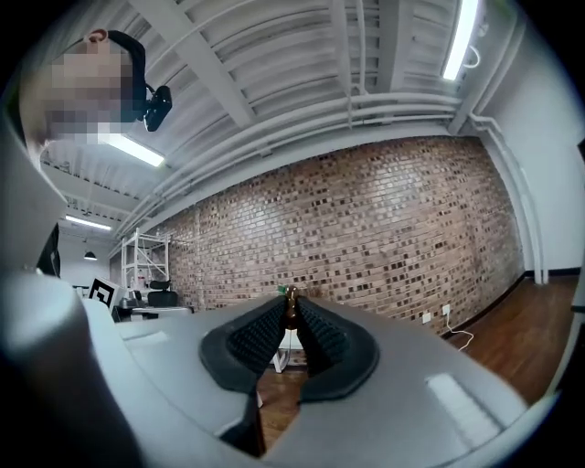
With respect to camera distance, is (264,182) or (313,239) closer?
(313,239)

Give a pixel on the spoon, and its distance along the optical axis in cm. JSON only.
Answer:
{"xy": [290, 292], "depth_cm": 10.8}

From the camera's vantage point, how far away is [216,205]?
1.81 metres

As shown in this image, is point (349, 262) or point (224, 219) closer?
point (349, 262)

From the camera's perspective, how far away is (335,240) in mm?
1296

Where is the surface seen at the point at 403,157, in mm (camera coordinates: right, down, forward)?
(1262, -825, 1233)

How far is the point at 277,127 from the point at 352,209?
1317 millimetres

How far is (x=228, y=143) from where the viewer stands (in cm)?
128.6

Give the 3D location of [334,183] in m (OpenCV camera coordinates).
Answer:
(0.433, -0.495, 1.405)

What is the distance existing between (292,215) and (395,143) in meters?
1.55

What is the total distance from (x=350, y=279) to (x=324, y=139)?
5.369 feet

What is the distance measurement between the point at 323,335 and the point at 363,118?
6.240ft

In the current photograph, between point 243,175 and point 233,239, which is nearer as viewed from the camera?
point 233,239

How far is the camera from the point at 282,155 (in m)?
1.64

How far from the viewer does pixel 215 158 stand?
1.71 meters

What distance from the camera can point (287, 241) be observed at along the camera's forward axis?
1425 millimetres

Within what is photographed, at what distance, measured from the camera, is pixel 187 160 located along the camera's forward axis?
1.74 meters

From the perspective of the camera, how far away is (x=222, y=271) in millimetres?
1581
